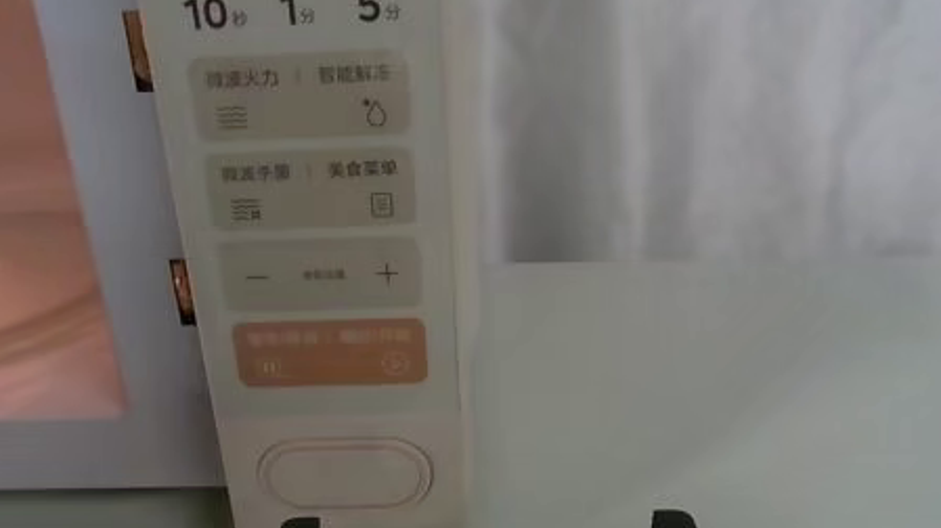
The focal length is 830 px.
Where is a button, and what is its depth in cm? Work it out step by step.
Location: (344, 474)
Edges: (260, 477), (430, 472)
Size in pixels = sqrt((430 - 260)**2 + (477 - 472)**2) = 170 px
True size ~ 5.6 cm
Depth = focal length * true size / size in pixels = 830 * 5.6 / 170 = 27.3 cm
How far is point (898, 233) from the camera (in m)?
0.586
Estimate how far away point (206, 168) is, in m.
0.230
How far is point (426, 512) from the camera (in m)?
0.280
